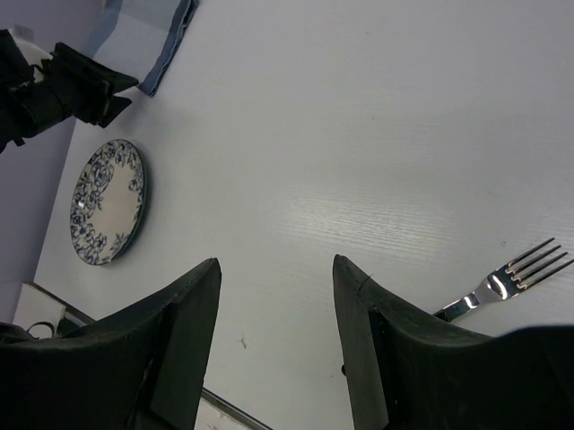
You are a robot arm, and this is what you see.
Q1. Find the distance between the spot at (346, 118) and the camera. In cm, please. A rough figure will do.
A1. Around 39 centimetres

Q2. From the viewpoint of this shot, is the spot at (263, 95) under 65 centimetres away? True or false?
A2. True

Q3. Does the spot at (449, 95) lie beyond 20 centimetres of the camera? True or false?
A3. True

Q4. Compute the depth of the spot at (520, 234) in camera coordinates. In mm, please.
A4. Around 281 millimetres

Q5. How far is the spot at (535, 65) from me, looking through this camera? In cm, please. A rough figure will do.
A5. Around 29 centimetres

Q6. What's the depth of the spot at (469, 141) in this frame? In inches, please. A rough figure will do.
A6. Around 12 inches

